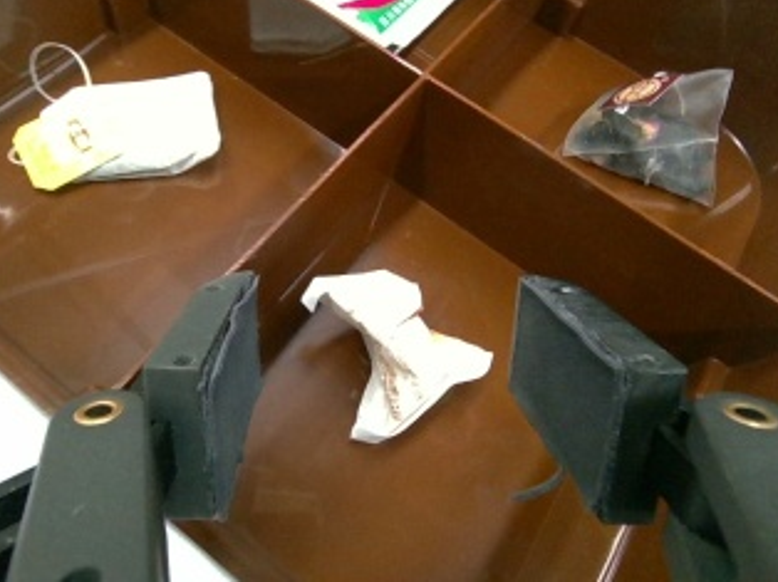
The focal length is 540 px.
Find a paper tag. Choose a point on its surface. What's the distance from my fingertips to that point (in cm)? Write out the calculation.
Where the fingertips would meet: at (385, 320), depth ≈ 11.4 cm
Paper tag: at (55, 149), depth ≈ 17.5 cm
Forward = object depth − fingertip depth = 17.5 − 11.4 = 6.1 cm
Right of the fingertips ≈ -10.2 cm
Down from the fingertips ≈ -5.2 cm
Total distance = √(forward² + right² + down²) = √(6.1² + (-10.2)² + (-5.2)²) = 13.0 cm
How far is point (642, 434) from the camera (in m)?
0.069
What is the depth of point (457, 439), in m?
0.158
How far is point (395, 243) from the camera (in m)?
0.183
